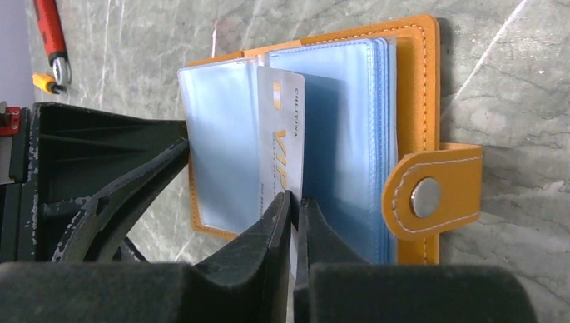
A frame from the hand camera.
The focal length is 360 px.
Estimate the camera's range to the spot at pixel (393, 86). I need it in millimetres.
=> 115 mm
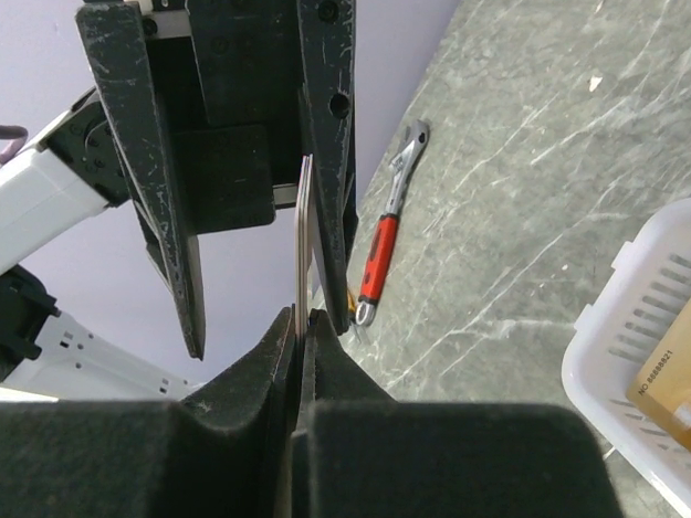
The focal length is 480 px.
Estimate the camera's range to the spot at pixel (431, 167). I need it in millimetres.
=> 537 mm
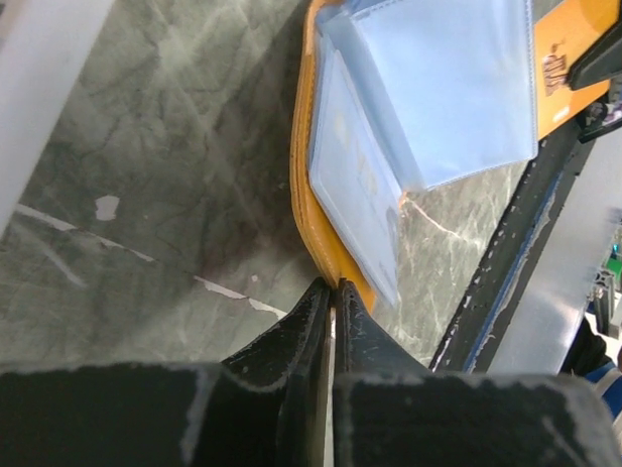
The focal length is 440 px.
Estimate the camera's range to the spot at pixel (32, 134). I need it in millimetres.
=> 71 mm
